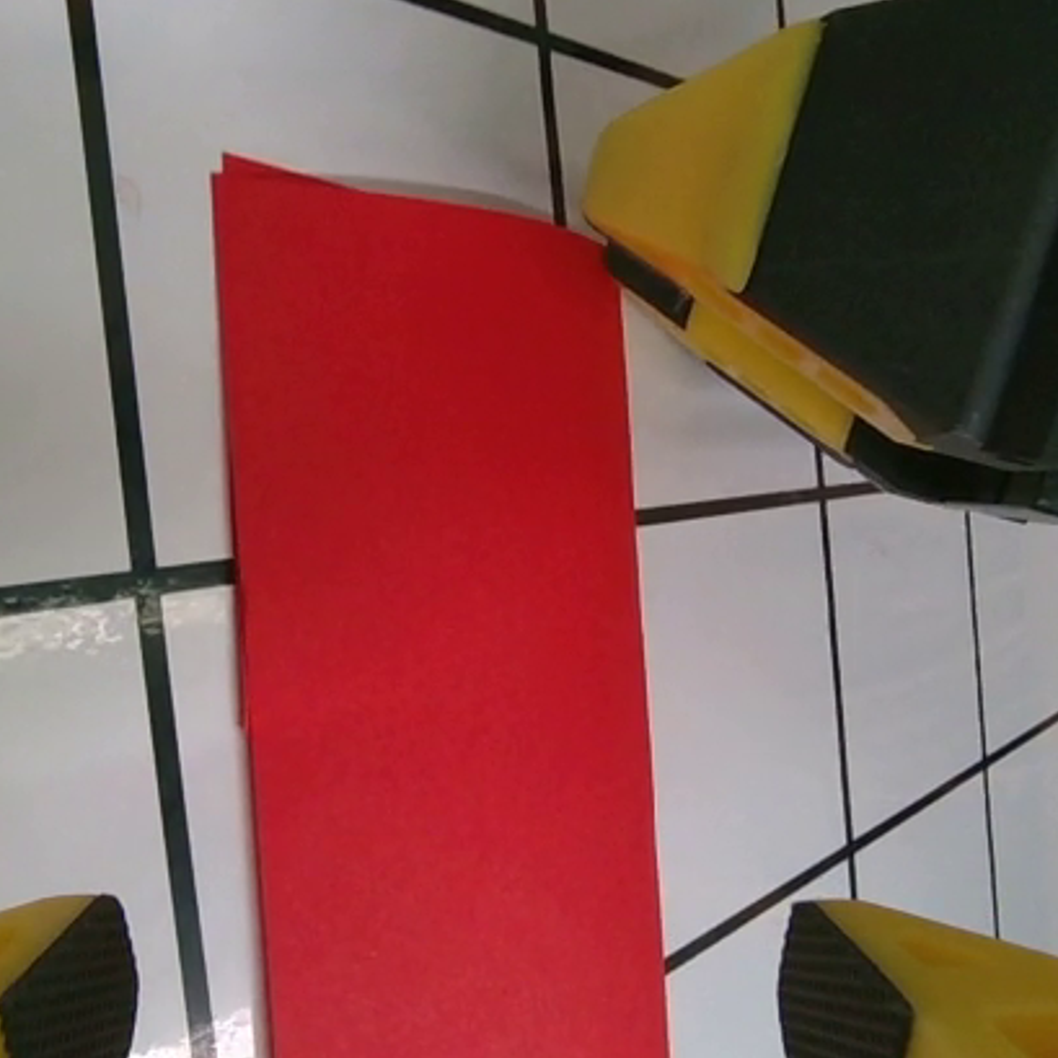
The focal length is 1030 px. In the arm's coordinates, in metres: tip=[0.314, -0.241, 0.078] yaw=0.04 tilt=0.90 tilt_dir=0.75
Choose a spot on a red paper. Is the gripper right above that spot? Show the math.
Red paper: pixel (422, 353)
Spot straight below the gripper: (118, 842)
Error right in the image: about 0.054 m
Error up in the image: about 0.080 m
Image right, in the arm's axes = (cos(yaw), sin(yaw)) = (cos(0.04), sin(0.04)) = (0.999, 0.040)
Image up, in the arm's axes = (-sin(yaw), cos(yaw)) = (-0.040, 0.999)
Move = error right * image right + error up * image up = 0.054 * (0.999, 0.040) + 0.080 * (-0.040, 0.999) = (0.051, 0.082) m
Goal = tip + move = (0.314, -0.241) + (0.051, 0.082) = (0.365, -0.159) m
Distance to move = sqrt(0.051^2 + 0.082^2) = 0.097 m
Lined up (within 0.02 m)? 0.097 >= 0.02, so no
